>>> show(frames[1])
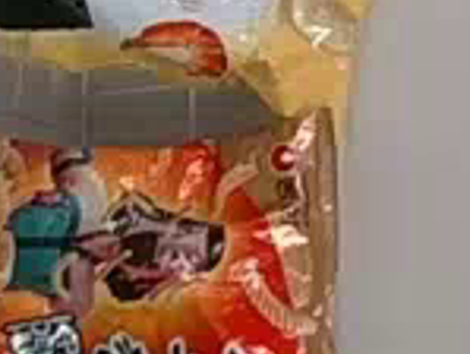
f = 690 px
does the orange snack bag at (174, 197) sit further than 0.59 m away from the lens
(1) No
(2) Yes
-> (1) No
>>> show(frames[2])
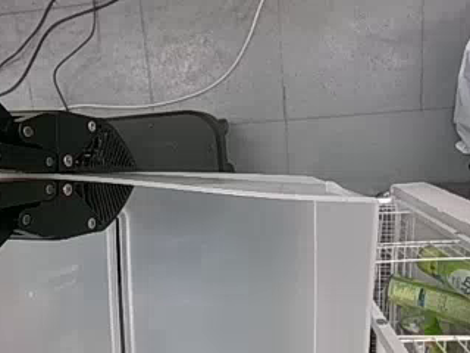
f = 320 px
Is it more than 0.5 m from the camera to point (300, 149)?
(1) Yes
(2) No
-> (1) Yes
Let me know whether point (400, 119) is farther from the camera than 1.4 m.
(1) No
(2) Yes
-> (1) No
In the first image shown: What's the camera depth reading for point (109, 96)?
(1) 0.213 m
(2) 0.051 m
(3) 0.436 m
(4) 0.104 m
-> (3) 0.436 m
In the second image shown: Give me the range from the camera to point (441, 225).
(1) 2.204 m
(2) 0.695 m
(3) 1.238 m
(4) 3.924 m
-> (2) 0.695 m
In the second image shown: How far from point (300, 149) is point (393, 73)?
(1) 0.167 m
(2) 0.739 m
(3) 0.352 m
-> (3) 0.352 m
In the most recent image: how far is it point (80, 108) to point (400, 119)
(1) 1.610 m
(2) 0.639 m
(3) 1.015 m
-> (3) 1.015 m
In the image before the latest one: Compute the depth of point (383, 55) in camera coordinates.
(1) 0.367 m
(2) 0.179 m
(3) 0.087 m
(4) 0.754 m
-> (1) 0.367 m
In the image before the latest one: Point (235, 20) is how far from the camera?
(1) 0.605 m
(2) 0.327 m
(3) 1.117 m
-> (2) 0.327 m
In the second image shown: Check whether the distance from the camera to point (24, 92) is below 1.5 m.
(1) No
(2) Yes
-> (2) Yes
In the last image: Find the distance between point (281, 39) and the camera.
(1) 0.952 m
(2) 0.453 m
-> (1) 0.952 m
